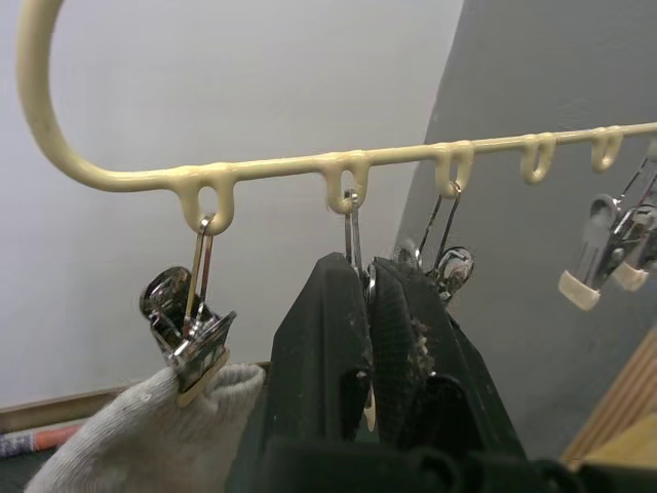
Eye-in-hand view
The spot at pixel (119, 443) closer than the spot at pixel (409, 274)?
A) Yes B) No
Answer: B) No
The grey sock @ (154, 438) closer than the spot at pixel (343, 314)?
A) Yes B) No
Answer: B) No
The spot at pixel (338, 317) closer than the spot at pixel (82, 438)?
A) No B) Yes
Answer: B) Yes
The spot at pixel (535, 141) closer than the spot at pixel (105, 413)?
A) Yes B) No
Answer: B) No
